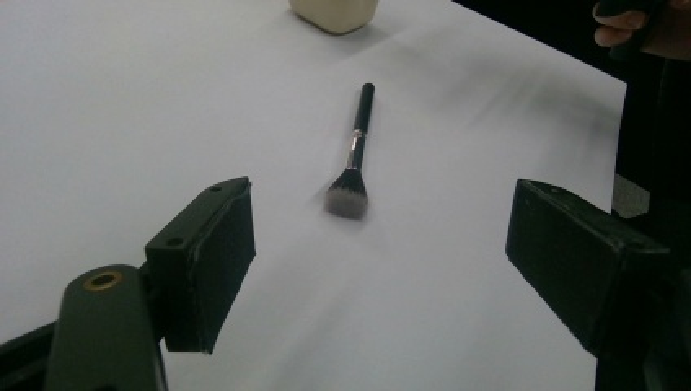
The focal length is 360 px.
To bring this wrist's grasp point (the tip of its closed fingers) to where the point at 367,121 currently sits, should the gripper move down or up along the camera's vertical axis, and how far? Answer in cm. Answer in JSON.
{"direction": "up", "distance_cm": 6.2}

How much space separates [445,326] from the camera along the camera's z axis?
0.195m

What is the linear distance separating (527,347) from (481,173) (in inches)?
5.49

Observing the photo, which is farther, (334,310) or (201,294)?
(334,310)

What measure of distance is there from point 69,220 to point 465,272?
0.739ft

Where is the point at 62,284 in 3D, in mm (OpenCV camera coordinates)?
(-131, 41, 162)

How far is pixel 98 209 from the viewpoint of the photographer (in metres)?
0.191

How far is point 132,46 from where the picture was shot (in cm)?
29.3

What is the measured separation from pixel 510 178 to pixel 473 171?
0.113 feet

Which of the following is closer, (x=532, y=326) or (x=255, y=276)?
(x=255, y=276)

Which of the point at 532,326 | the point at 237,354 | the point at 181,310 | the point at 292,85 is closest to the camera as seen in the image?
the point at 181,310

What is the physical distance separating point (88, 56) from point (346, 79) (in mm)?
209

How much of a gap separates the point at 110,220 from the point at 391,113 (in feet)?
0.747

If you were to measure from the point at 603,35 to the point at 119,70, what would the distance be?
432 millimetres

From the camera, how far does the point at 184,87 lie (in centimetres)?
27.5

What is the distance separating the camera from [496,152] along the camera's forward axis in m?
0.314

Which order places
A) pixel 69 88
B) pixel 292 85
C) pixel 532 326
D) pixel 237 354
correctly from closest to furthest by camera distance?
pixel 237 354, pixel 532 326, pixel 69 88, pixel 292 85

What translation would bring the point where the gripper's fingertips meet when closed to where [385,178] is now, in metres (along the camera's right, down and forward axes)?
(0.019, -0.015, 0.149)

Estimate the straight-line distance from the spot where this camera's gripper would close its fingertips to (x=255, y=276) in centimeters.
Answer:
10.4

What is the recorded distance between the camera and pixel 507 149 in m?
0.321

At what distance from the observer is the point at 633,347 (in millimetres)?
69

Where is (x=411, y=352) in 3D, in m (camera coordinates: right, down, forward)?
(0.034, 0.080, 0.180)

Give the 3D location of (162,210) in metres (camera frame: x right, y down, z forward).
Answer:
(-0.104, 0.009, 0.199)

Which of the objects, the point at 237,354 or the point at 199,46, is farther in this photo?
the point at 199,46

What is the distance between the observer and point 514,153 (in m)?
0.318

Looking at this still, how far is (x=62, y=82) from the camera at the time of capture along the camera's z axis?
0.811 feet

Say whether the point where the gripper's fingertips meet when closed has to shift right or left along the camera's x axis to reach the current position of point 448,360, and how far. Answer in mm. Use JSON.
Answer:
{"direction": "right", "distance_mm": 44}
